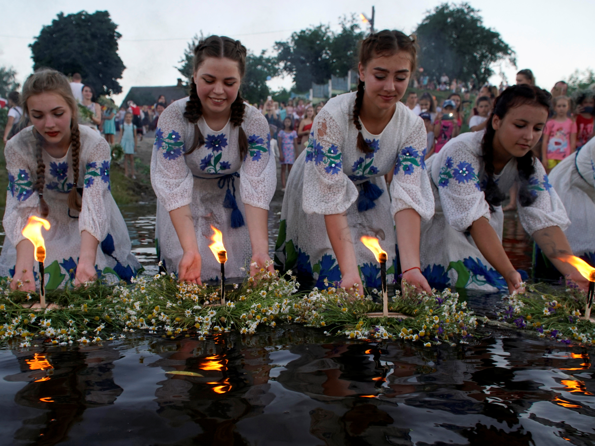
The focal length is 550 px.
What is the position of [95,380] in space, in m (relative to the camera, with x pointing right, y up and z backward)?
(-0.78, -0.61, -2.12)

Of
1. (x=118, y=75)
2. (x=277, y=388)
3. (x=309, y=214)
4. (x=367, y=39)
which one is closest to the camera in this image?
(x=277, y=388)

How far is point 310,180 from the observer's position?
11.8 feet

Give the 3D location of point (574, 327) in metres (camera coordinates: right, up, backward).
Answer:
(1.37, -0.52, -2.74)

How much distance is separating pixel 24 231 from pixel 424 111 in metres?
7.87

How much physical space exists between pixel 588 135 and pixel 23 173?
7.87 metres

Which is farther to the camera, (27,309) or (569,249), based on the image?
(569,249)

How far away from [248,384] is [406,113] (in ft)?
7.67

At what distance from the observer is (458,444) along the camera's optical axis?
1650 millimetres

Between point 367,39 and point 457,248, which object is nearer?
point 367,39

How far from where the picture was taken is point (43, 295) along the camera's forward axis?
2.81 meters

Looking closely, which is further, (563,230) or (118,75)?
(118,75)

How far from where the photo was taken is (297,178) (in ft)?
14.6

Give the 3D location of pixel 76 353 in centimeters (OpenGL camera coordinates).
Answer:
(-98, -58, -245)

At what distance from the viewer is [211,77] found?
11.8ft

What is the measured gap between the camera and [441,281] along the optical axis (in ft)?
14.1

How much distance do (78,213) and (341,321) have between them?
241cm

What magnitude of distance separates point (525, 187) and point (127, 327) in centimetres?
290

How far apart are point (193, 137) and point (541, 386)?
277 cm

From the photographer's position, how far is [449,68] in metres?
58.8

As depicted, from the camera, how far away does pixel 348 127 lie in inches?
145

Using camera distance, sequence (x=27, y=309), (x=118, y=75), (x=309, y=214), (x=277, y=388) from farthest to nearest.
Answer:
(x=118, y=75)
(x=309, y=214)
(x=27, y=309)
(x=277, y=388)

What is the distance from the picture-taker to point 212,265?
435cm
